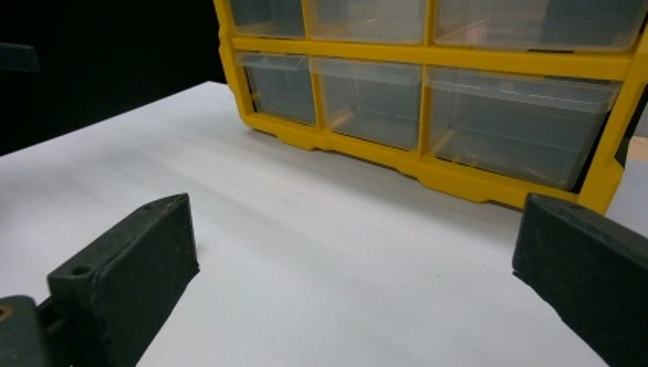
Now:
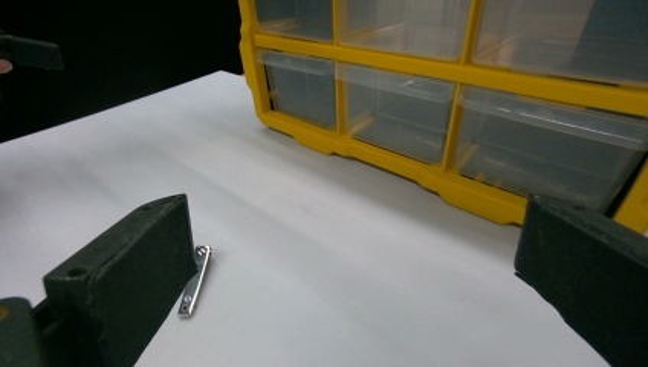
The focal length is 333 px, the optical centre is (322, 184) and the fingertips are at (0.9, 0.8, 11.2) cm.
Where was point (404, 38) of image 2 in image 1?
[371, 28]
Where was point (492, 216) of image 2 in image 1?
[470, 195]
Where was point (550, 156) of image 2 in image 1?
[520, 131]
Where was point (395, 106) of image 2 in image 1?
[374, 99]
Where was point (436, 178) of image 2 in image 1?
[413, 162]
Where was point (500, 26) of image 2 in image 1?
[459, 7]
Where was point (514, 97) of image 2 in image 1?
[477, 73]
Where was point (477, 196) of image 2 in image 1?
[454, 177]
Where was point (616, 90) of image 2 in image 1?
[570, 56]
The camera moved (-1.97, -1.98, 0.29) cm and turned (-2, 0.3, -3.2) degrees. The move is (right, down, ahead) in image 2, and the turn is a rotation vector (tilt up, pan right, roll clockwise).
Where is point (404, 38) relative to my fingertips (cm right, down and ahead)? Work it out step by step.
Same point in image 1: (371, 28)
Lens distortion: small
Corrected for the turn = (371, 28) rotated by (2, -0.3, 3.2) degrees = (379, 17)
Shift in x = 379 - 404 = -25 px
Pixels from centre = 379 - 322 = 57 px
Depth = (focal length · move right - pixels from centre · move ahead) / shift = (333 · (-1.97) - 57 · 0.29) / (-25) = (-656.01 - 16.53) / (-25) = -672.54 / (-25) = 26.9 cm
Right of the camera = (x - centre x) · depth / focal length = (404 - 322) · 26.9 / 333 = 6.6 cm
Down from the camera = (y - centre y) · depth / focal length = (38 - 184) · 26.9 / 333 = -11.8 cm
Offset = (right, down, depth) - fingertips = (6.6, -11.8, 26.9) - (0.9, 0.8, 11.2) = (5.7, -12.6, 15.7) cm
Between the fingers? no
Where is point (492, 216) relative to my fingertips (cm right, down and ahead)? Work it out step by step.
Same point in image 1: (470, 195)
Lens distortion: small
Corrected for the turn = (470, 195) rotated by (2, -0.3, 3.2) degrees = (467, 192)
Shift in x = 467 - 492 = -25 px
Pixels from centre = 467 - 322 = 145 px
Depth = (focal length · move right - pixels from centre · move ahead) / shift = (333 · (-1.97) - 145 · 0.29) / (-25) = (-656.01 - 42.05) / (-25) = -698.06 / (-25) = 27.9 cm
Right of the camera ≈ 14.4 cm
Down from the camera ≈ 2.7 cm
Offset = (right, down, depth) - fingertips = (14.4, 2.7, 27.9) - (0.9, 0.8, 11.2) = (13.5, 1.9, 16.7) cm
Between the fingers? no
